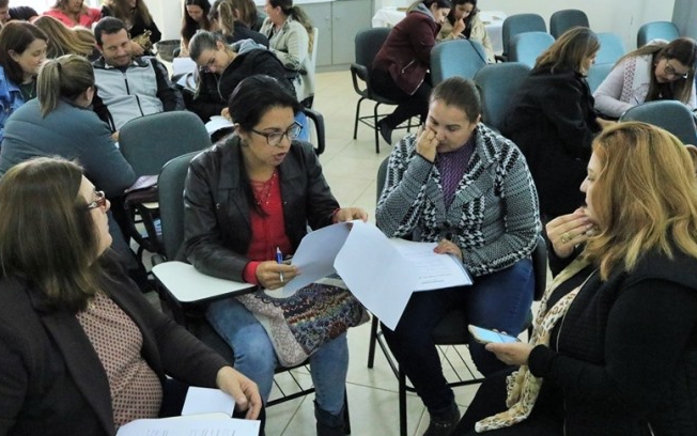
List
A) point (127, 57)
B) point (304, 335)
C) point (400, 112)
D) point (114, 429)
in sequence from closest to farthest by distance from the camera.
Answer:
point (114, 429) → point (304, 335) → point (127, 57) → point (400, 112)

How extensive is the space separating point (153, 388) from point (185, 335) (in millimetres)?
162

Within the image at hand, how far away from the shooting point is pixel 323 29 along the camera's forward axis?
7.77 m

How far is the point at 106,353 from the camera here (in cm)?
137

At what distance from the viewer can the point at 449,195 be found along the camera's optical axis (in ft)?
7.00

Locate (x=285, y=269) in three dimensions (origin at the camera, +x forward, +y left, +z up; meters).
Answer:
(1.78, 0.17, -0.14)

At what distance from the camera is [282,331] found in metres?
1.83

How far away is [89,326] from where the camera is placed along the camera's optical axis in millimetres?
1356

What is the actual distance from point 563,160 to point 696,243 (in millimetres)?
1861

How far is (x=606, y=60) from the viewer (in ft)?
16.1

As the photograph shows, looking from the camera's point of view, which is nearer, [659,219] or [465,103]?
[659,219]

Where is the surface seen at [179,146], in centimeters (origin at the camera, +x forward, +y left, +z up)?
(274, 72, 30)

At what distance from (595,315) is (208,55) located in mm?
2848

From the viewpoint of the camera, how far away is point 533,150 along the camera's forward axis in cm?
315

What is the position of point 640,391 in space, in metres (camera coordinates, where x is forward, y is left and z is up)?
(1.28, -0.58, -0.35)

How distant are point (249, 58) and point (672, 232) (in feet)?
8.94

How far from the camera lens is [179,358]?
1.57 m

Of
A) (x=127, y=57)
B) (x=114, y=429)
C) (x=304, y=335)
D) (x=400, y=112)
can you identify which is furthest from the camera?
(x=400, y=112)

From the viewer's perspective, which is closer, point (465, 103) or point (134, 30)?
point (465, 103)

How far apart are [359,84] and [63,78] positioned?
16.5ft

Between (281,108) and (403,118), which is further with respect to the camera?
(403,118)

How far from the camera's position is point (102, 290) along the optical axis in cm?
143

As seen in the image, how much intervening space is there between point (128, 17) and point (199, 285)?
432cm
